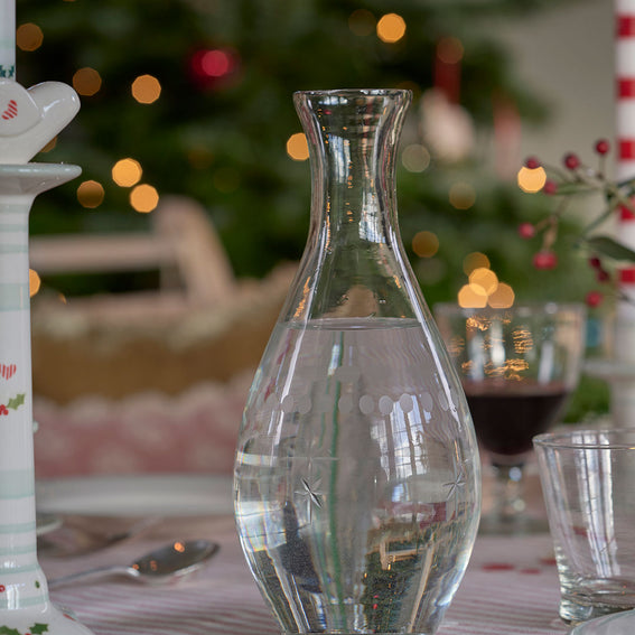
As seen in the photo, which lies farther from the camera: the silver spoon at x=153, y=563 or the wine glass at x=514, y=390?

The wine glass.

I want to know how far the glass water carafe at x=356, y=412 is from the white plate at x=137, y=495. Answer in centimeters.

40.2 centimeters.

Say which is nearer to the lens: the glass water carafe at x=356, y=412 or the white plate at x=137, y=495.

The glass water carafe.

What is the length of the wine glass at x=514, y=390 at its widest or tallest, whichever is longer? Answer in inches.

5.5 inches.

